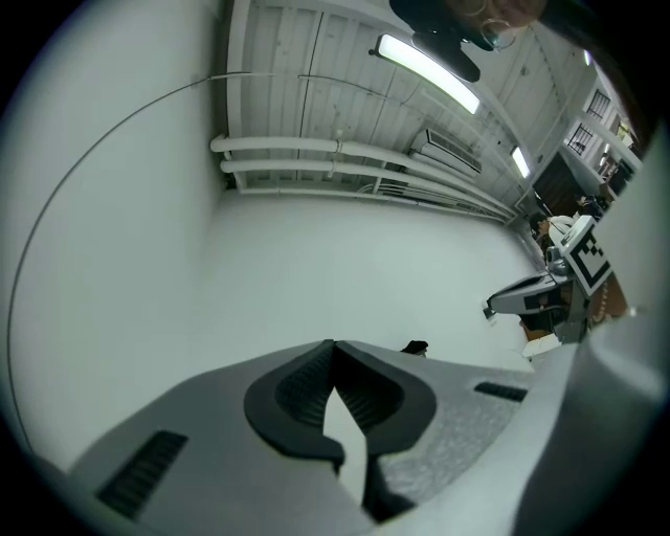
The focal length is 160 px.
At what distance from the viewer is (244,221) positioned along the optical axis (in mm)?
1198

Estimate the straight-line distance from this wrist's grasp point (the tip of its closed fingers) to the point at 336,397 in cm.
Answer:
80.5

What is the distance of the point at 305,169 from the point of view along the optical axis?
126.6 centimetres

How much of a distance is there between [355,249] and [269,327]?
83.0cm

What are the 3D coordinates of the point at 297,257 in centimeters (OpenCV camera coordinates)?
(-26.0, -5.6, 109.9)

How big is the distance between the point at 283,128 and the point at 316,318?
169.7cm

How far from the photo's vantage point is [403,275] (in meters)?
1.195

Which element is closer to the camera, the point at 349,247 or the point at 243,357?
the point at 243,357

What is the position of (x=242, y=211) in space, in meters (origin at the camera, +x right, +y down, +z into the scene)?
(-0.823, -0.474, 1.260)

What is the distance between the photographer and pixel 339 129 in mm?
1068

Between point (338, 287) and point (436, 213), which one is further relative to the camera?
point (436, 213)

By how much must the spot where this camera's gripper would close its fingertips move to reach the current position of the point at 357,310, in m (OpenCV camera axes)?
(0.133, 0.228, 0.841)

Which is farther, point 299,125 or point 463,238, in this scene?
point 463,238

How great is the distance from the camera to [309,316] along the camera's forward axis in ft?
2.858

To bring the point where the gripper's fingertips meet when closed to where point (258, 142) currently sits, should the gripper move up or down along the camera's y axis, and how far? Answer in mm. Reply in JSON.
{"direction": "up", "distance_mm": 982}

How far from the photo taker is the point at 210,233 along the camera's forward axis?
1051 mm

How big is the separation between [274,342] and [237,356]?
0.687ft

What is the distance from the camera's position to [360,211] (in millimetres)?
1588

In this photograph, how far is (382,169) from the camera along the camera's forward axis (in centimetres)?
143.7

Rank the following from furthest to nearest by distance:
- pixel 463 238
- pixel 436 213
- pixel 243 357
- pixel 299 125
pixel 436 213, pixel 463 238, pixel 299 125, pixel 243 357

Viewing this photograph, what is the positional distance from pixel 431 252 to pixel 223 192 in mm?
2235

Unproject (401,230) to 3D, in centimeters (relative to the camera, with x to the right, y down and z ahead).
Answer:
(69.3, -35.5, 155.3)

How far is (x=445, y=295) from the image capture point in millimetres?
1169

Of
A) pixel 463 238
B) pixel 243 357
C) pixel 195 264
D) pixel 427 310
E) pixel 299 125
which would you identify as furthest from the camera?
pixel 463 238

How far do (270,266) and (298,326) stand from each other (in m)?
0.438

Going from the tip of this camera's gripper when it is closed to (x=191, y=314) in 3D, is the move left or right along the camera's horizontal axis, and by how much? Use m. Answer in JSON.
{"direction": "left", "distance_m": 0.821}

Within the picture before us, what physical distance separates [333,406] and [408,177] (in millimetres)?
2077
